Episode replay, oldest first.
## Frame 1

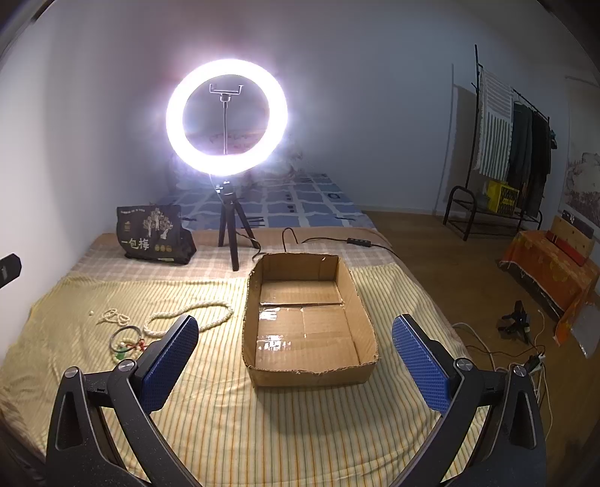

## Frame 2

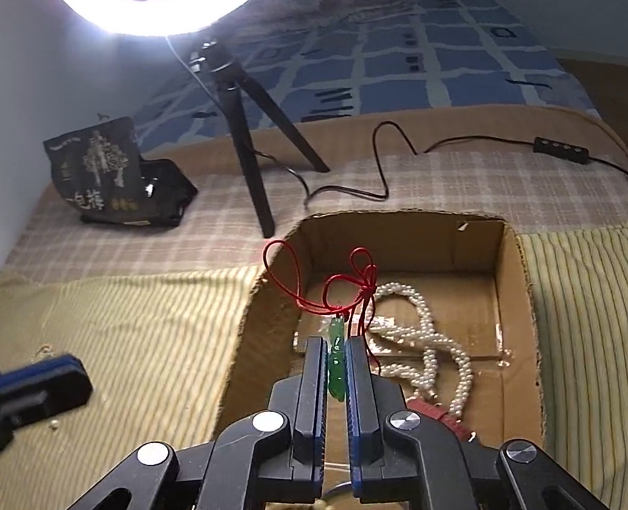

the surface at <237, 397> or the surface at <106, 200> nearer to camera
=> surface at <237, 397>
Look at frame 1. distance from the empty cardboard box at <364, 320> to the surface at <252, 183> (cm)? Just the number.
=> 107.3
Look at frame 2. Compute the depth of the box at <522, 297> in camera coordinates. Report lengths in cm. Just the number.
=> 20.3
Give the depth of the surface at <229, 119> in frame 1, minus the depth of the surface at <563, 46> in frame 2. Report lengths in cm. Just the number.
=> -72.9
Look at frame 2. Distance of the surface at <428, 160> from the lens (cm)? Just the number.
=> 39.3
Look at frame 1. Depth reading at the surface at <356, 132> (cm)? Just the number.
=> 156.4
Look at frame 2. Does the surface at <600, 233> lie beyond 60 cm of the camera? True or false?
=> false
